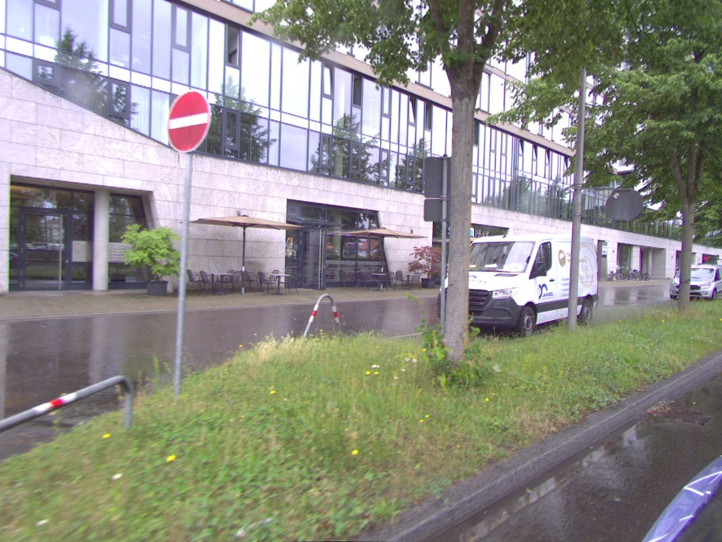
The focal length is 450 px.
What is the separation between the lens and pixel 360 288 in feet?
66.0

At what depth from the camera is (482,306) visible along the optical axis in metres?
9.47

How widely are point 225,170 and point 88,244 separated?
216 inches

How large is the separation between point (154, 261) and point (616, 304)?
18611 mm

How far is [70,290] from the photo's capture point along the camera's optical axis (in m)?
14.7

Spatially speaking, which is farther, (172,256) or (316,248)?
(316,248)

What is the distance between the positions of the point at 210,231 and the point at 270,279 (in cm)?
318

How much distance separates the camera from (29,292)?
13.5 metres

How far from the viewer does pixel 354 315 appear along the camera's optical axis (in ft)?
39.8

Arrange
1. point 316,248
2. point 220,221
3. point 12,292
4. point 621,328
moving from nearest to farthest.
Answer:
point 621,328
point 12,292
point 220,221
point 316,248

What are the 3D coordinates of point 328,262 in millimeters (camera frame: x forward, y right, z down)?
(20510, -1529, -395)

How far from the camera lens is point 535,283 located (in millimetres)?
9905

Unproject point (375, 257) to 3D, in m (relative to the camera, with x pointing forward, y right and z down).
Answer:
(25.62, 0.80, -0.77)

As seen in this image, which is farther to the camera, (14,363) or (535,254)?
(14,363)

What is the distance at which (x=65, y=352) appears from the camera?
6.76 meters

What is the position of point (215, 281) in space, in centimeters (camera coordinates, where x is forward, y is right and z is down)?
(1523, -502, 36)

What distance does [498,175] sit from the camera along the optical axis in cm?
3020

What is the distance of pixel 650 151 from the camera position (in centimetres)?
1288

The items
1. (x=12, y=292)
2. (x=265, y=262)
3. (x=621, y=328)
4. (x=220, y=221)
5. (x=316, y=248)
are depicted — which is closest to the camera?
(x=621, y=328)

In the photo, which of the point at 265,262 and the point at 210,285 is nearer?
the point at 210,285

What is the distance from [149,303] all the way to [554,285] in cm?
1059

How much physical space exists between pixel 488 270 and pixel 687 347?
3737mm

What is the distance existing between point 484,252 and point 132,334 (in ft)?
27.8
